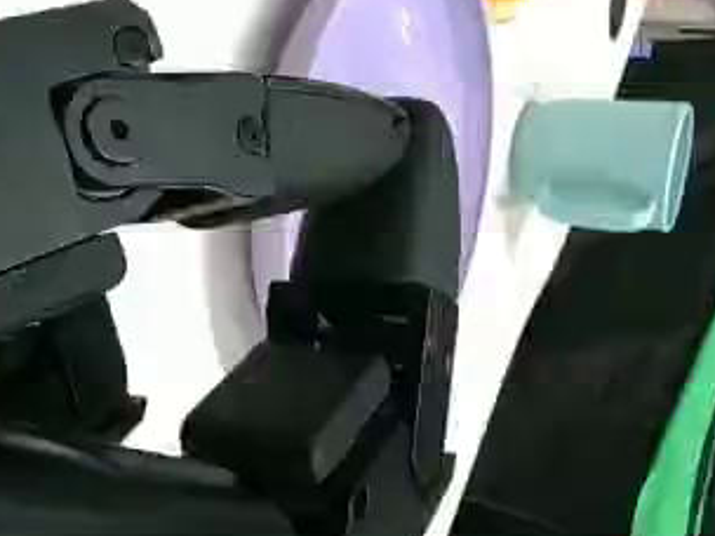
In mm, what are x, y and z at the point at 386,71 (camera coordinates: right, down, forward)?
(11, -78, 375)

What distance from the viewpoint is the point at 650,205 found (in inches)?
20.70

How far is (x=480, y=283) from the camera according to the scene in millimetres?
541

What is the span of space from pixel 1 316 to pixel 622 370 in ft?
3.04

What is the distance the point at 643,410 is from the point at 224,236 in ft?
2.31

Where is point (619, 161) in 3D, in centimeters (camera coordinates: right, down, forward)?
(14.7, -6.0, 53.2)

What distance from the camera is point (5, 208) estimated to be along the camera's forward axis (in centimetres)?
7.7

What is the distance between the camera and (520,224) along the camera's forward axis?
1.938 feet

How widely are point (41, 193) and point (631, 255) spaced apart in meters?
1.02

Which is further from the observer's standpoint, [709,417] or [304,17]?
[709,417]

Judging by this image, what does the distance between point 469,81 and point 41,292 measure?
1.189ft

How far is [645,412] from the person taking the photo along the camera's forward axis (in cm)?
90.6

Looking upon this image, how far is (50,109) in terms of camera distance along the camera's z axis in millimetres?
80

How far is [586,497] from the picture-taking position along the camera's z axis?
86.0 cm

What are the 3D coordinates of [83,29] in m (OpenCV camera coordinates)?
(-0.025, -0.021, 0.083)

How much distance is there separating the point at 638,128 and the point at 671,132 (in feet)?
0.06

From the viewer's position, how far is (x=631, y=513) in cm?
83.6

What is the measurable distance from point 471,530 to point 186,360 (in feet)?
2.15

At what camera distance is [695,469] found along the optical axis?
36.92 inches
